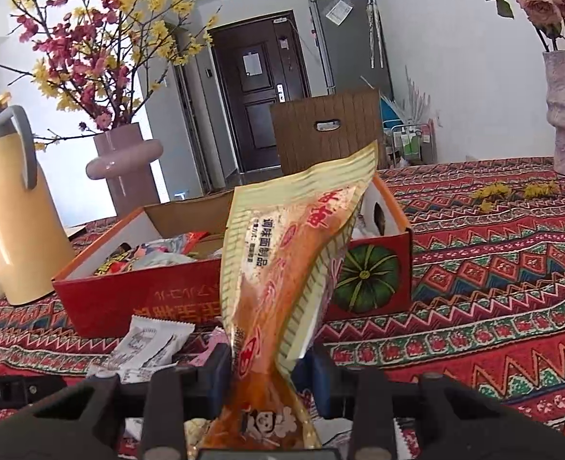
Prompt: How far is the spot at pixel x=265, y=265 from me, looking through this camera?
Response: It's about 14 cm away.

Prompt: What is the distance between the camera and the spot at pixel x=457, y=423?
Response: Close to 6 cm.

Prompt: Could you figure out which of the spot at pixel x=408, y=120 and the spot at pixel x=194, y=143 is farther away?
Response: The more distant is the spot at pixel x=194, y=143.

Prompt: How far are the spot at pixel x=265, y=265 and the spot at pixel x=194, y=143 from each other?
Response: Best guess: 365 cm.

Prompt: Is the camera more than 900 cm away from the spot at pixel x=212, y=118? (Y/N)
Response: N

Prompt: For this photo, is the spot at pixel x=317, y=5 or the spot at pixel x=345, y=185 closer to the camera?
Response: It looks like the spot at pixel x=345, y=185 is nearer.

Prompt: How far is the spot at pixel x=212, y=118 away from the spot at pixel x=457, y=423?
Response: It comes to 429 cm.

